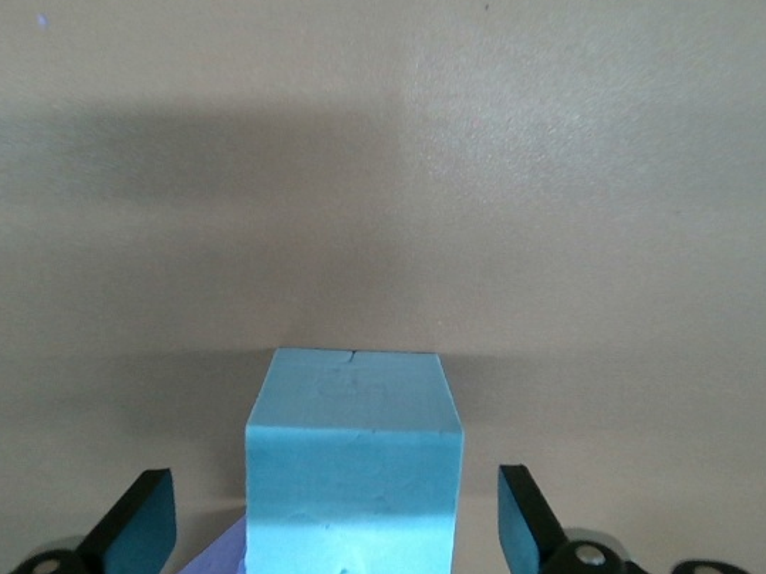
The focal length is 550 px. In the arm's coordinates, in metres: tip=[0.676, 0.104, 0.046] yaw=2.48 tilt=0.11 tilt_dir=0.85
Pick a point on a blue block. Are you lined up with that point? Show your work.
Blue block: pixel (355, 436)
Spot straight below the gripper: (336, 476)
Error right in the image: about 0.006 m
Error up in the image: about 0.019 m
Image right, in the arm's axes = (cos(yaw), sin(yaw)) = (cos(2.48), sin(2.48)) = (-0.789, 0.614)
Image up, in the arm's axes = (-sin(yaw), cos(yaw)) = (-0.614, -0.789)
Move = error right * image right + error up * image up = 0.006 * (-0.789, 0.614) + 0.019 * (-0.614, -0.789) = (-0.016, -0.011) m
Target = tip + move = (0.676, 0.104) + (-0.016, -0.011) = (0.660, 0.093) m
Distance to move = sqrt((-0.016)^2 + (-0.011)^2) = 0.019 m
Lined up (within 0.02 m)? 0.019 < 0.02, so yes
